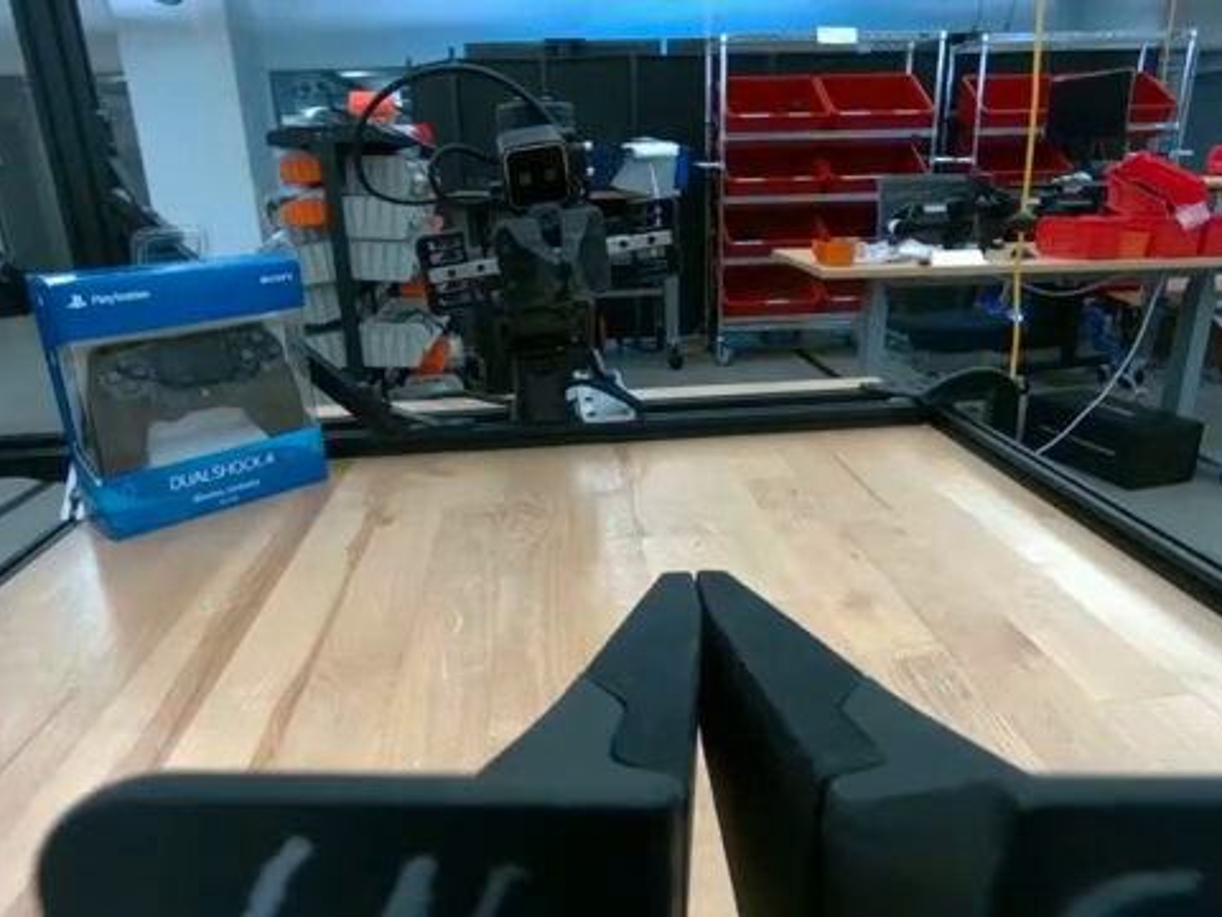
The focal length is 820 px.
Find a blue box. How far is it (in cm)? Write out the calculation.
Location: (174, 340)
Edges: (162, 266), (197, 515)
Size in pixels = sqrt((197 - 162)^2 + (515 - 266)^2) = 251 px
Real size: about 18.2 cm
Distance from the camera = focal length * real size / size in pixels = 820 * 18.2 / 251 = 59.5 cm
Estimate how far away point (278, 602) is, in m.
0.487
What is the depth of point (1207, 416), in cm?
331.0
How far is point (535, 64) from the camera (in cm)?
412.4
